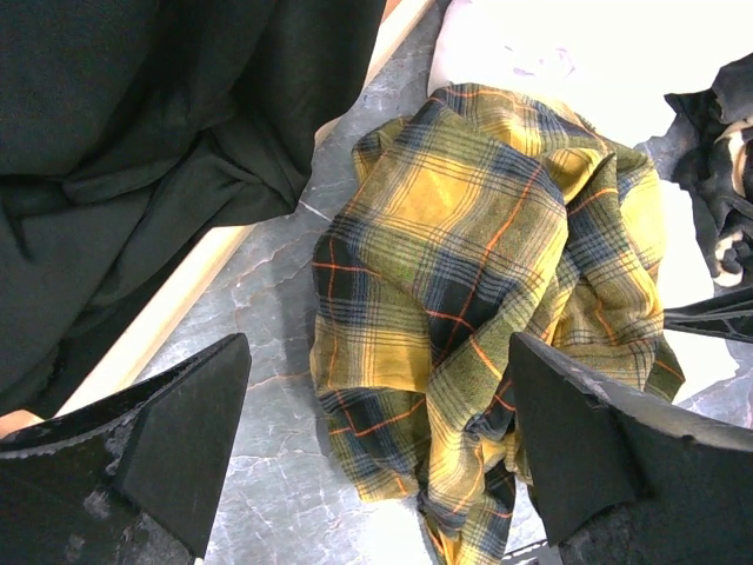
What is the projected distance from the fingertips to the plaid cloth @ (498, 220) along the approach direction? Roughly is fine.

Close to 10 centimetres.

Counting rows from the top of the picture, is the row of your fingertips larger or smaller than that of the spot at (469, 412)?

The row number is smaller for the fingertips.

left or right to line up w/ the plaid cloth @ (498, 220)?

That's right.

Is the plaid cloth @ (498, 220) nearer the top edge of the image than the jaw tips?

Yes.

